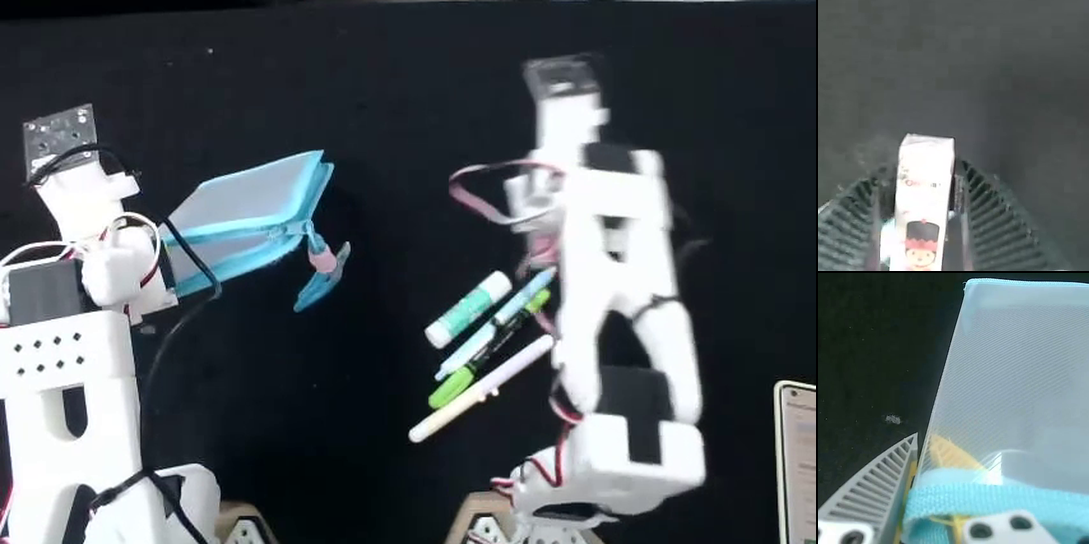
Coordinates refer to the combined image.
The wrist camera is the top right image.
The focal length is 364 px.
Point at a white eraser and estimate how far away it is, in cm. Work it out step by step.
Position in the image: (922, 213)
Edge pixels: (894, 226), (945, 231)
Apparent size = sqrt((945 - 894)**2 + (231 - 226)**2) = 51 px
Physical size ~ 1.6 cm
Depth = focal length * physical size / apparent size = 364 * 1.6 / 51 = 11.4 cm
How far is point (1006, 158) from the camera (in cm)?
18.6
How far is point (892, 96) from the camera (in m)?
0.179
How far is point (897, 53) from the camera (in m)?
0.175
